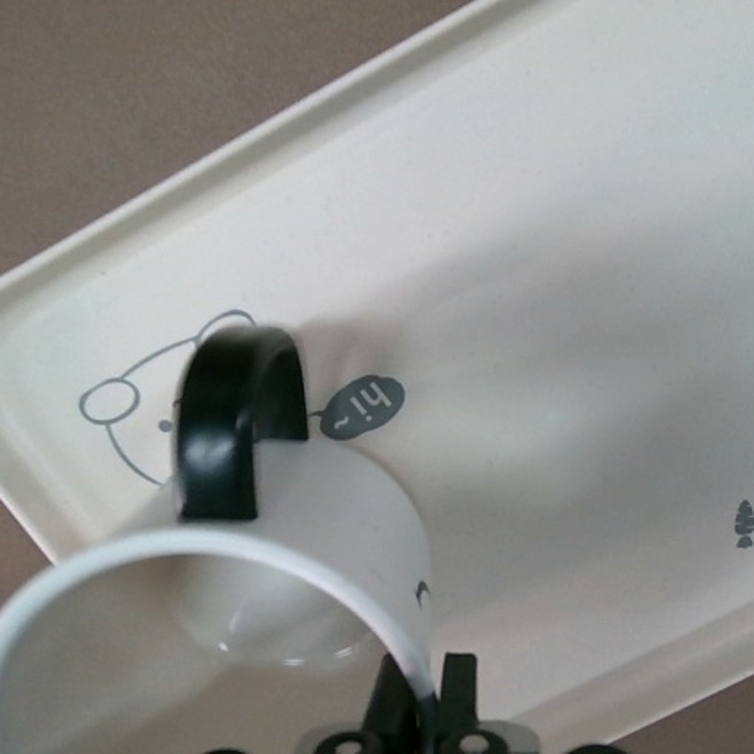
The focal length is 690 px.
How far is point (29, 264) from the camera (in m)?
0.19
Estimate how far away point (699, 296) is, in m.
0.21
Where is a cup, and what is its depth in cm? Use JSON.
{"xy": [232, 621], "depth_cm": 20.6}
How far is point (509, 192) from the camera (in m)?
0.20
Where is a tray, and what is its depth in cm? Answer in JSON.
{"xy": [658, 283], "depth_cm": 20.5}
